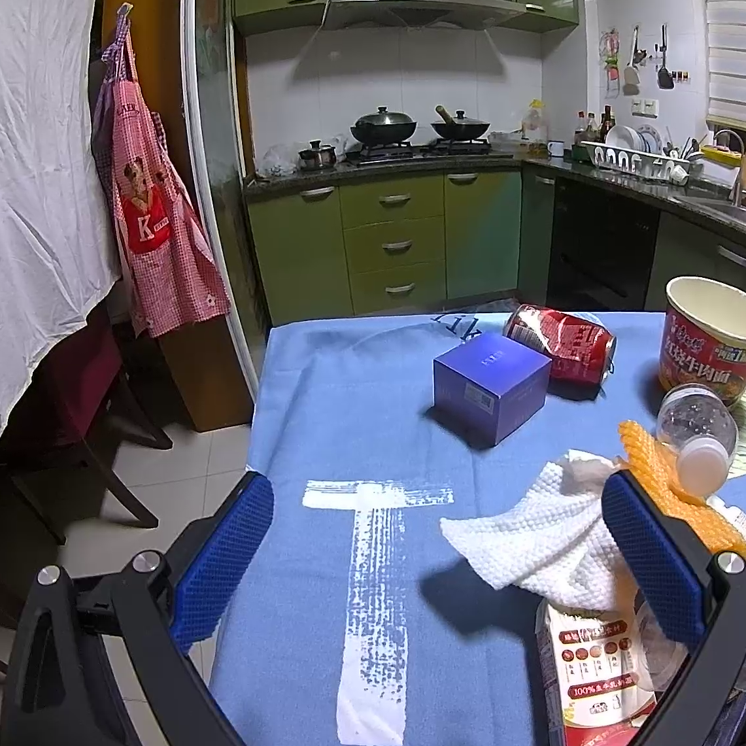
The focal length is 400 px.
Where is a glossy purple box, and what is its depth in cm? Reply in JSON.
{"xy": [491, 382], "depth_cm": 32.5}
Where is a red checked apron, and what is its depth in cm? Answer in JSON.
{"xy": [172, 276], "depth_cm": 95.2}
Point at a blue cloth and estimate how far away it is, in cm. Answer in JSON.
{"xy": [346, 388], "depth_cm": 41.3}
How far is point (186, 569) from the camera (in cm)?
6.4
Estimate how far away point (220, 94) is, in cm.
114.1
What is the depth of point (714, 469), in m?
0.173
